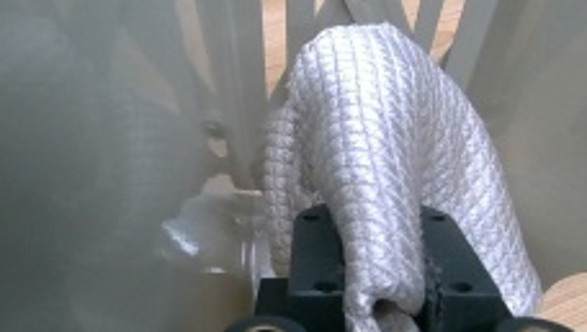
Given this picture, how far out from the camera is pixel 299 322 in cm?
7.7

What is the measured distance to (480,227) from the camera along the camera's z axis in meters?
0.119

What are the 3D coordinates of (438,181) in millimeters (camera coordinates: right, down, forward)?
(31, 3, 117)

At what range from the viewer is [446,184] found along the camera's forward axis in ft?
0.390

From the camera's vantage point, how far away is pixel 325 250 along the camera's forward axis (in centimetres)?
8.8

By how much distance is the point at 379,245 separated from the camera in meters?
0.081

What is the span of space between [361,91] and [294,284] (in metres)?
0.037

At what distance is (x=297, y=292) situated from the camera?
7.7 cm

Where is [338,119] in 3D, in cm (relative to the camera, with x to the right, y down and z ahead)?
(0.8, -0.8, 9.6)

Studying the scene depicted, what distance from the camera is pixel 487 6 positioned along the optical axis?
168 millimetres

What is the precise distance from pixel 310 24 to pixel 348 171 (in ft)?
0.268

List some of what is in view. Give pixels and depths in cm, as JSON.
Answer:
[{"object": "white quilted cloth", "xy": [387, 168], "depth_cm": 9.0}]

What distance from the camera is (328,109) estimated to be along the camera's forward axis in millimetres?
98
